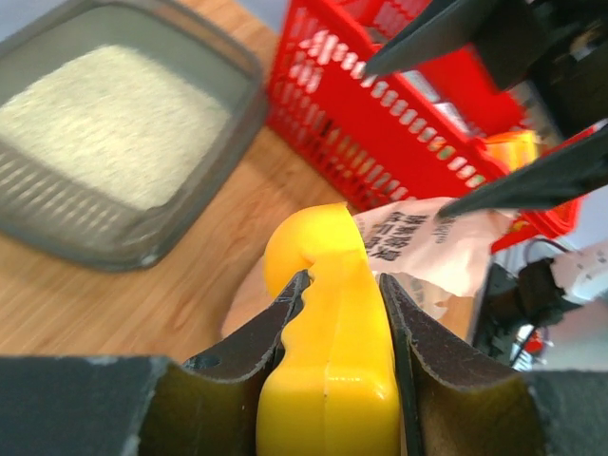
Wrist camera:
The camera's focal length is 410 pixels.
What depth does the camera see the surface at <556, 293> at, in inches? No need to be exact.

21 in

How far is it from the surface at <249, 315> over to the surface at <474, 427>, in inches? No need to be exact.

15 in

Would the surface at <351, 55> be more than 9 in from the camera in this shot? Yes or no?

Yes

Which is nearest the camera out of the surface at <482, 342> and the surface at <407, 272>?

The surface at <407, 272>

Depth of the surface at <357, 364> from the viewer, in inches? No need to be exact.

3 in

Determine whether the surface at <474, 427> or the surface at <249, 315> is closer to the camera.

The surface at <474, 427>

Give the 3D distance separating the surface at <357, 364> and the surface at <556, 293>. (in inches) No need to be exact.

23 in

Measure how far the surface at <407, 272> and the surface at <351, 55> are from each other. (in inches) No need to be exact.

11 in

